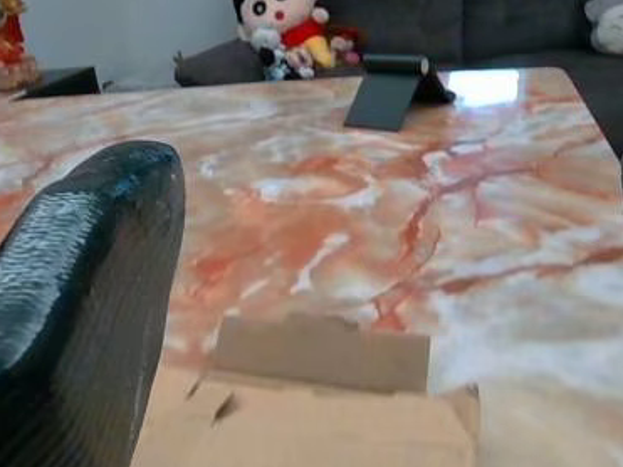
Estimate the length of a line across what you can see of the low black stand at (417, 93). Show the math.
True size ≈ 10.2 cm
Edges: (358, 93), (452, 93)
Apparent size = 452 - 358 = 94 px
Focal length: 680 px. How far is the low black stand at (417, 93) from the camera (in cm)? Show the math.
Depth = focal length · true size / apparent size = 680 · 10.2 / 94 = 73.8 cm
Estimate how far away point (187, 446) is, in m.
0.28
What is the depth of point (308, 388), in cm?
30.1
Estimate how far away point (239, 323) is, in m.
0.33
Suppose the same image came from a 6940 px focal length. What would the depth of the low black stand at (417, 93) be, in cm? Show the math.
Depth = focal length · true size / apparent size = 6940 · 10.2 / 94 = 753.1 cm
